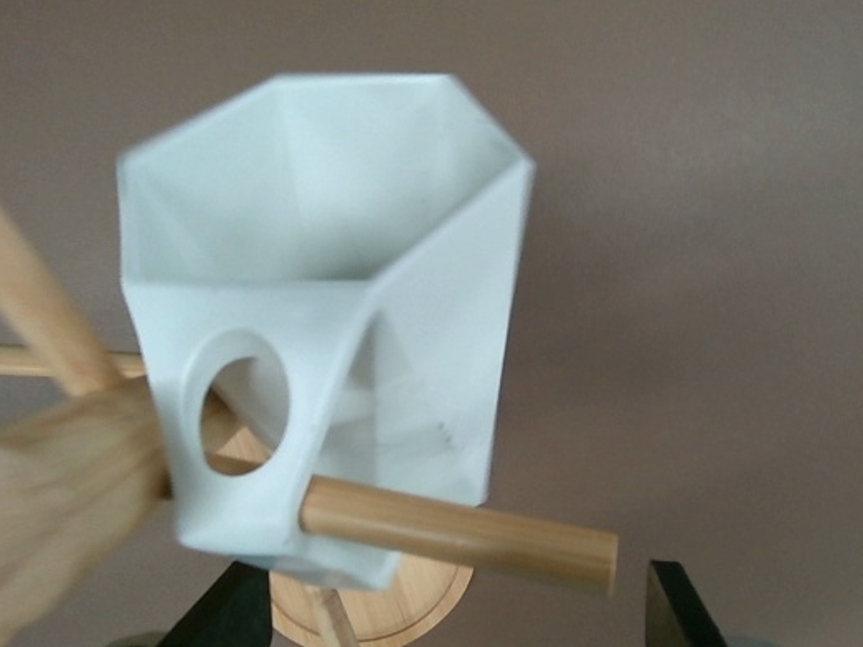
Operator: Q: lateral offset of the cup @ <337, 269> from the end effector's fingertips. (Unit: centimeters)
Robot: 3.9 left
Operator: Check whether the peg @ <461, 532> sits less than 16 centimeters away from the jaw tips. Reply YES or NO.
Robot: YES
Operator: I need the approach-axis distance from the fingertips to the cup @ <337, 269>. (Unit: centimeters)
Robot: 4.0
